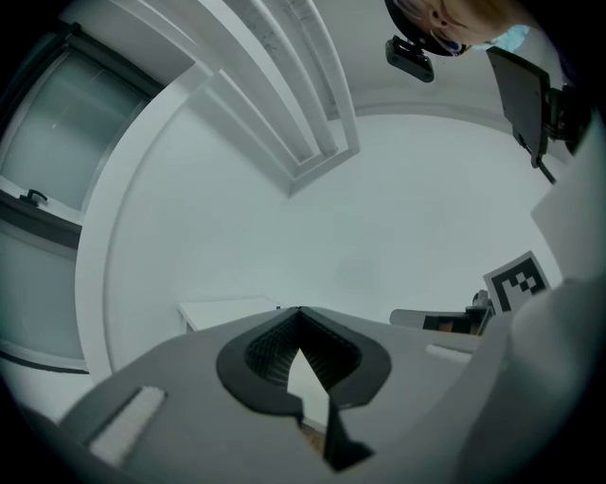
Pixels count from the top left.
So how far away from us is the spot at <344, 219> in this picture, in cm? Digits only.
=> 91.3
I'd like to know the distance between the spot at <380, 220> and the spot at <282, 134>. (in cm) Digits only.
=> 94.6
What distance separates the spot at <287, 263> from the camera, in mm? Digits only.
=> 1012
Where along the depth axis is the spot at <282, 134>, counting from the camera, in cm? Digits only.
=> 94.7
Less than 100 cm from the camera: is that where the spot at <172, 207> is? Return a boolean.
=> True
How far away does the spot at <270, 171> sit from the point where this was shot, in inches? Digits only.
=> 36.2
